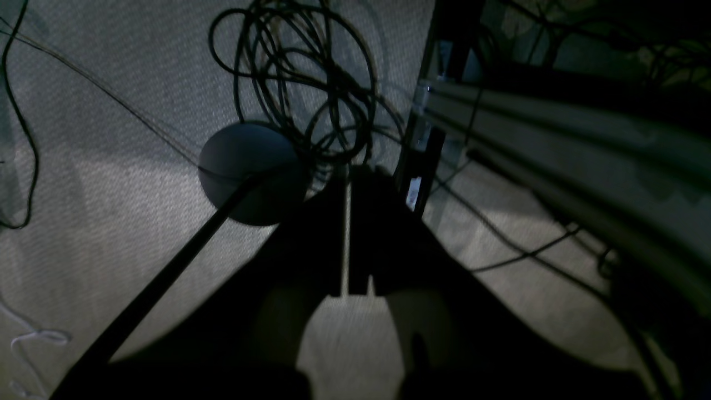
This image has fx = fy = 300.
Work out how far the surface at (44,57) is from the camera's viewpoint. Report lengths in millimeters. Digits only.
198
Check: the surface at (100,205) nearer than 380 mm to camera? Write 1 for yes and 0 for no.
1
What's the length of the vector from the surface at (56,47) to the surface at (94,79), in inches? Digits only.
1.1
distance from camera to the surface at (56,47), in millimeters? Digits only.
196
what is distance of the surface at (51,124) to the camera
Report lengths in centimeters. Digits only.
21.5
